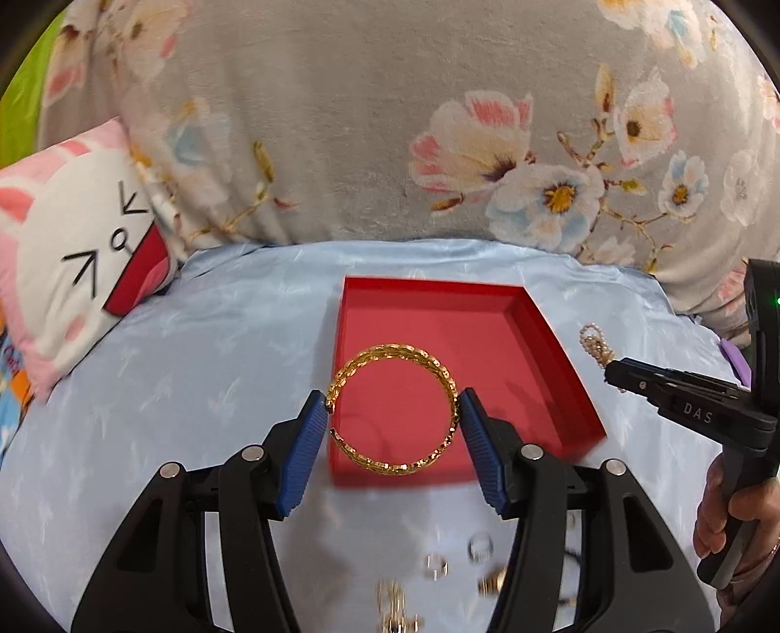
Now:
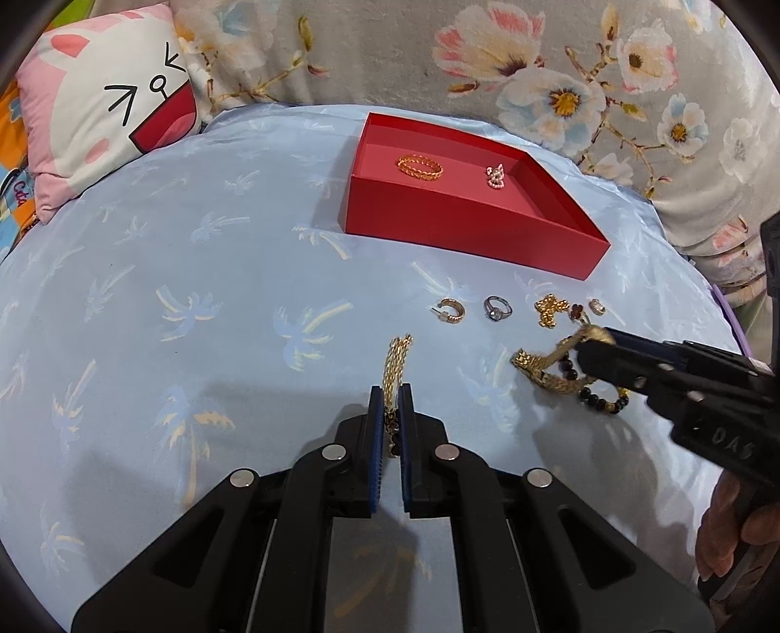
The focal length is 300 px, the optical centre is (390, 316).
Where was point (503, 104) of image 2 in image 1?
[493, 213]
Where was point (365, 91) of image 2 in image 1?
[341, 222]
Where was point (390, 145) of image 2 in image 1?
[373, 308]
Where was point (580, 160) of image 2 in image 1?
[579, 252]
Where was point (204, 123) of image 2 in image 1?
[180, 262]
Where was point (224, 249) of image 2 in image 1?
hidden
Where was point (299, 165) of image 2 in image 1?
[279, 367]
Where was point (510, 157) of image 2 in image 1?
[505, 296]
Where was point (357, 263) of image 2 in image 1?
[350, 529]
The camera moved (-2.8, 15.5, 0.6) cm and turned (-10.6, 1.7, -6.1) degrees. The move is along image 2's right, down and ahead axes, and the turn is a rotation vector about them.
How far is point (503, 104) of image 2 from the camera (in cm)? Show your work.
Match in image 1: (493, 213)
Lens distortion: too large to triangulate
Depth ~ 42.1 cm
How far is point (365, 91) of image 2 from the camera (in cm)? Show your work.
Match in image 1: (341, 222)
Lens distortion: too large to triangulate
Depth ~ 42.3 cm
